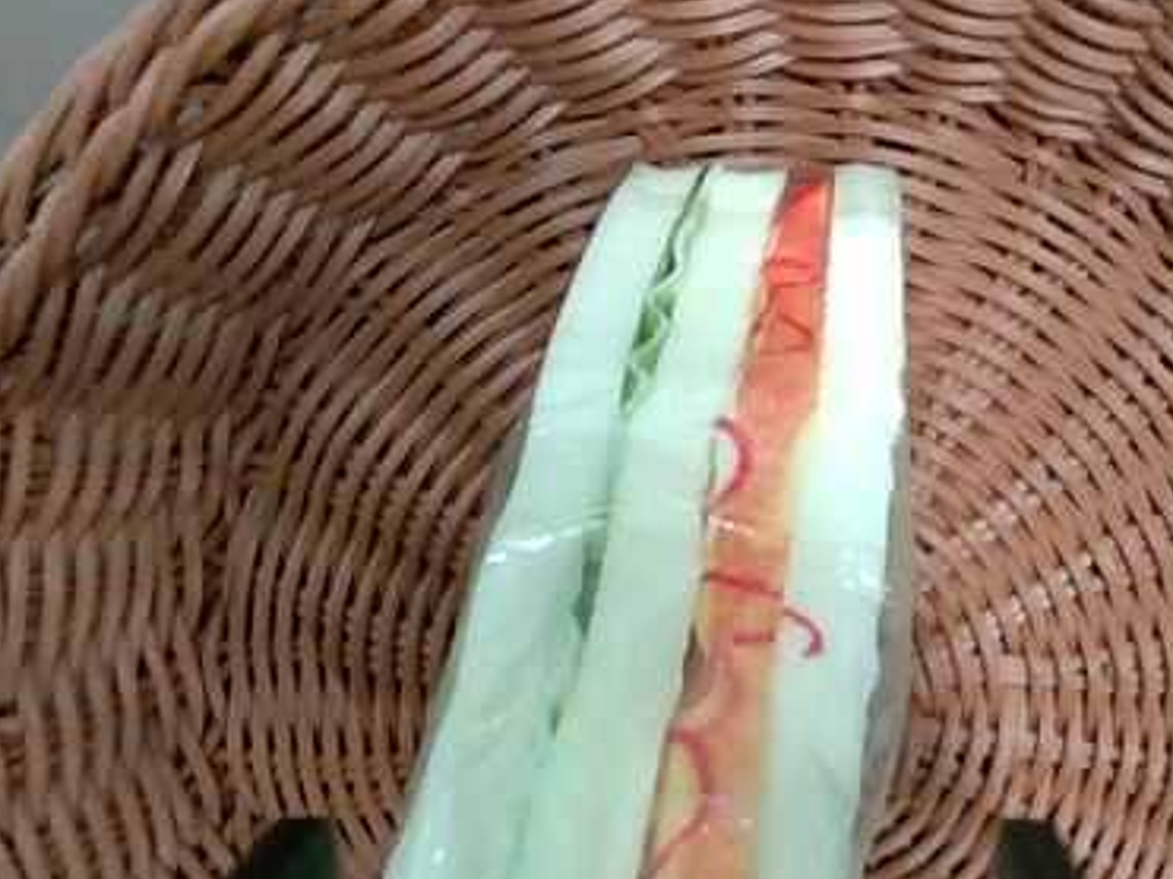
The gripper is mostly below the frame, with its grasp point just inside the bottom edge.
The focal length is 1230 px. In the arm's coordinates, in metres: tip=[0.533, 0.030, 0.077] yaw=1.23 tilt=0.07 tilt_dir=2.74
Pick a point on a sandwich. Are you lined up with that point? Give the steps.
Sandwich: at (697, 728)
Where the gripper would land: (676, 848)
Error right in the picture ≈ 0.005 m
Error up in the picture ≈ 0.023 m
Picture right, in the arm's axes = (cos(yaw), sin(yaw)) = (cos(1.23), sin(1.23)) = (0.334, 0.942)
Picture up, in the arm's axes = (-sin(yaw), cos(yaw)) = (-0.942, 0.334)
Move = error right * picture right + error up * picture up = 0.005 * (0.334, 0.942) + 0.023 * (-0.942, 0.334) = (-0.020, 0.012) m
New position = tip + move = (0.533, 0.030) + (-0.020, 0.012) = (0.513, 0.042) m
Distance to move = sqrt((-0.020)^2 + 0.012^2) = 0.023 m
Lined up (within 0.02 m)? 0.023 >= 0.02, so no
